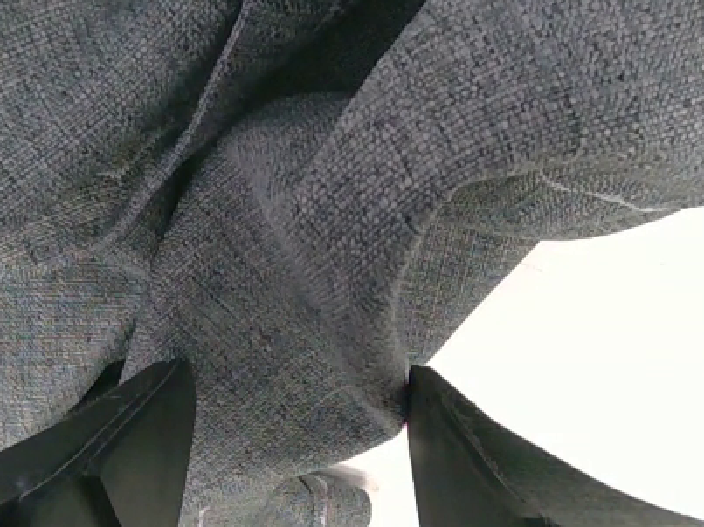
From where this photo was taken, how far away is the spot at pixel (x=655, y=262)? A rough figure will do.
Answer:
Close to 20 centimetres.
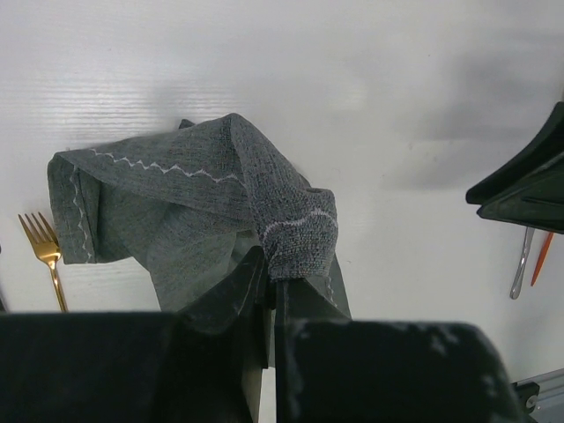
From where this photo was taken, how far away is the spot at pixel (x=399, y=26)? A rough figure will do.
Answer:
Close to 39 centimetres.
